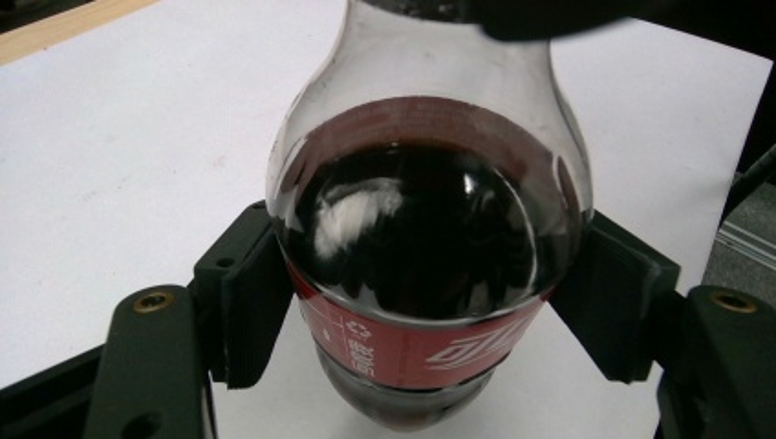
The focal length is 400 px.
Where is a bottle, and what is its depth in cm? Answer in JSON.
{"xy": [429, 194], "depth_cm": 6.4}
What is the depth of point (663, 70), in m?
0.34
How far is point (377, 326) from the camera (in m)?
0.07
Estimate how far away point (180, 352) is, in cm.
5.9
